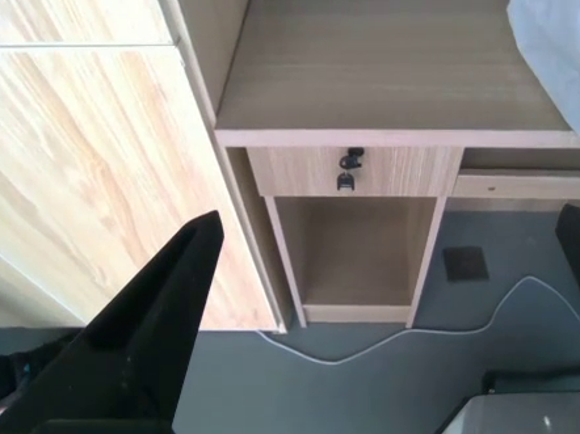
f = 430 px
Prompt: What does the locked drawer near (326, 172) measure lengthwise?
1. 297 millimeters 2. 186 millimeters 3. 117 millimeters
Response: 1

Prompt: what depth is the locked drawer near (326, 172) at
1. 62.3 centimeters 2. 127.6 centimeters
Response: 1

